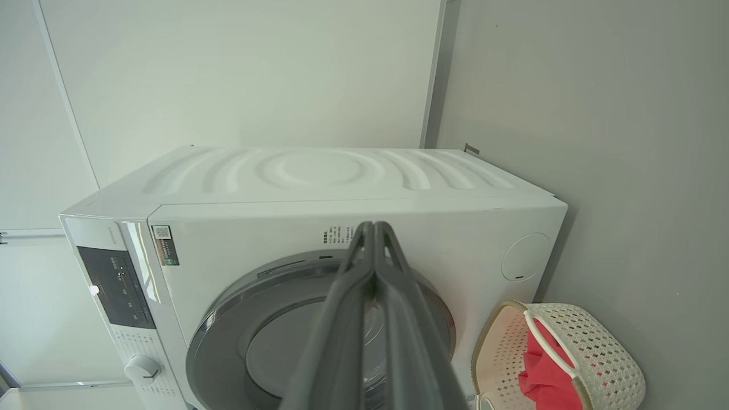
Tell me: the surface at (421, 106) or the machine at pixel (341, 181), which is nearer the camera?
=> the machine at pixel (341, 181)
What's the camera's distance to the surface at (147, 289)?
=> 41.2 centimeters
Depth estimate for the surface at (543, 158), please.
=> 62.6 centimeters
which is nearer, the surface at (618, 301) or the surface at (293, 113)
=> the surface at (618, 301)
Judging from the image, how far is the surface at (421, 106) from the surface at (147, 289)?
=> 88.8 centimeters
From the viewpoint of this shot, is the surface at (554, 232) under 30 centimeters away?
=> no
